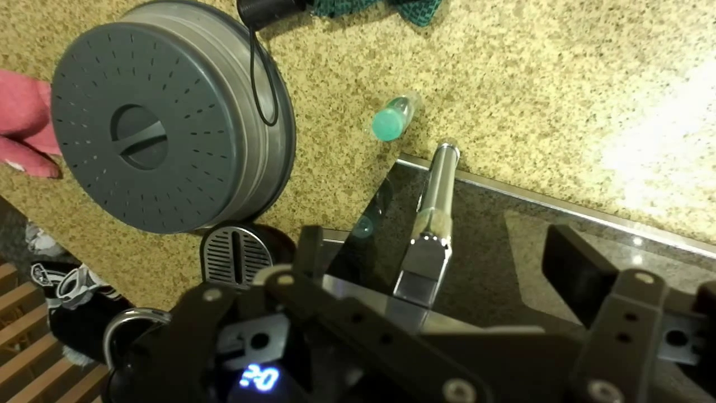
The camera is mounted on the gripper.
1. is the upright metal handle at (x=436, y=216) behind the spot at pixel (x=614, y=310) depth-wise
yes
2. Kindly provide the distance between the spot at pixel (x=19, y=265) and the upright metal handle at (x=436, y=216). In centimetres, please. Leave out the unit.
108.1
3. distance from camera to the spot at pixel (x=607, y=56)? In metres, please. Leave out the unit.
0.360
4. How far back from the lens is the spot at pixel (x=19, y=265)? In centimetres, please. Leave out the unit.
92.0
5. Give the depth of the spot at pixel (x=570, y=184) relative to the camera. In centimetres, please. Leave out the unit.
40.4
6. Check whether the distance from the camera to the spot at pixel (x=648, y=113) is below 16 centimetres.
no
